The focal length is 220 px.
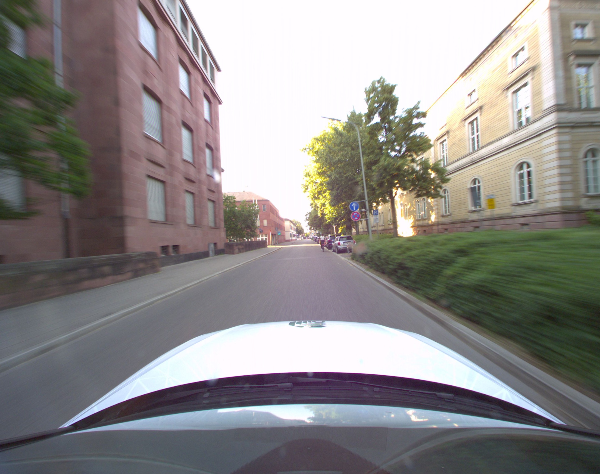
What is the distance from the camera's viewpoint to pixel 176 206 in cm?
1351

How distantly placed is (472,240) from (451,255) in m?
0.61

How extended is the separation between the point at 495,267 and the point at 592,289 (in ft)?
4.39

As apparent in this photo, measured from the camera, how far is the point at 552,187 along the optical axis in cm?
1659

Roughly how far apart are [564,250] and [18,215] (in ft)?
38.7

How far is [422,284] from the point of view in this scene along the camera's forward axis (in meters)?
5.21

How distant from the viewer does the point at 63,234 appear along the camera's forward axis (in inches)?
354

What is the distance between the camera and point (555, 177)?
16.3m

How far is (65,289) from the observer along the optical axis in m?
6.29

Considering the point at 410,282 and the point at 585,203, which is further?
the point at 585,203

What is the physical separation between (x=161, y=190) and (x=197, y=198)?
368 cm

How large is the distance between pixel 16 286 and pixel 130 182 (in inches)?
238

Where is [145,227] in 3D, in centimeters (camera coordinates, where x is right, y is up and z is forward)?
(-763, 37, 1079)

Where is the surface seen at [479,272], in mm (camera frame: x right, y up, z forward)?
(2874, -592, 3690)

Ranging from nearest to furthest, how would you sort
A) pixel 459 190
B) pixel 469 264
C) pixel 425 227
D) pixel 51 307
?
pixel 469 264 → pixel 51 307 → pixel 459 190 → pixel 425 227

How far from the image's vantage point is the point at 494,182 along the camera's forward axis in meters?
21.6

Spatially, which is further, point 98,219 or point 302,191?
point 302,191

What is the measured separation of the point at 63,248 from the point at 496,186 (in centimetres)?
3109

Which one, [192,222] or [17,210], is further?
[192,222]

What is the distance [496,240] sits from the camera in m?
4.95

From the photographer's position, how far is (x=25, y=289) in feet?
17.7

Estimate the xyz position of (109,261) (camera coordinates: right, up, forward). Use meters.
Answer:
(-6.73, -0.89, 7.78)

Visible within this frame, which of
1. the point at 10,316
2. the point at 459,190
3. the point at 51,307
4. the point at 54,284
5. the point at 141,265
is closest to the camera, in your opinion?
the point at 10,316
